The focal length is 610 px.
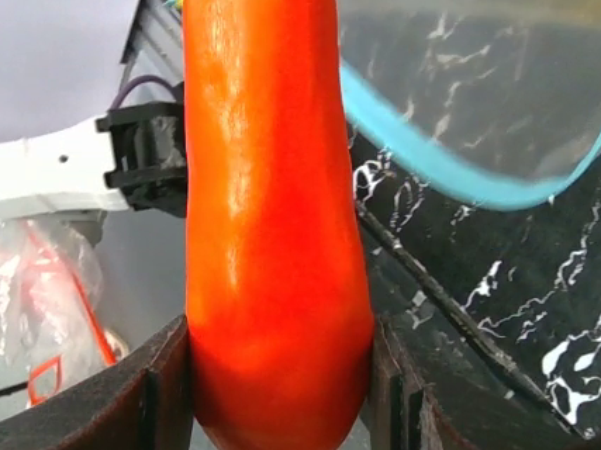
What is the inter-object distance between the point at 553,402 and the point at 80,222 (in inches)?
26.97

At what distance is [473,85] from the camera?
409 millimetres

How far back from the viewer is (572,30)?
35.9cm

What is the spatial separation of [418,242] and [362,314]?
0.325 metres

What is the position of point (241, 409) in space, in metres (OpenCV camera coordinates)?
(-0.012, 0.037, 0.120)

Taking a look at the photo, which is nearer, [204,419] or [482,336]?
[204,419]

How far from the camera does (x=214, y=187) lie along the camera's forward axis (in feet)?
0.386

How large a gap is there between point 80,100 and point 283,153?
76.3 centimetres

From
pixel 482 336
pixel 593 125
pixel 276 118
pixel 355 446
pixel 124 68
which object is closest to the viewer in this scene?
pixel 276 118

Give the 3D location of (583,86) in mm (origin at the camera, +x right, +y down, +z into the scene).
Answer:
(165, -81, 353)

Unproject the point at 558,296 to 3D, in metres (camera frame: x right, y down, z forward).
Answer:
(0.156, 0.043, 0.361)

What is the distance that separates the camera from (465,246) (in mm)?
412

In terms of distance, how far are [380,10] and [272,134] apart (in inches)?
15.27

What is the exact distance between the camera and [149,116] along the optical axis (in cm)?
47.7

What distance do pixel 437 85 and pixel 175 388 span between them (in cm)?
36.1

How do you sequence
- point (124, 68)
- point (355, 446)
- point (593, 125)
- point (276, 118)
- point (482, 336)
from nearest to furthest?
point (276, 118), point (593, 125), point (482, 336), point (355, 446), point (124, 68)

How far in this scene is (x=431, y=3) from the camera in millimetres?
435

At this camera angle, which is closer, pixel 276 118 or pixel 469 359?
pixel 276 118

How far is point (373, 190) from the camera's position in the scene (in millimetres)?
475

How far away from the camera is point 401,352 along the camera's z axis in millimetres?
111

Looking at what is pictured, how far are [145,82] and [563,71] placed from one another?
0.533 meters

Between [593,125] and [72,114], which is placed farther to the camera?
[72,114]

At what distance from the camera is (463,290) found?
0.411 m
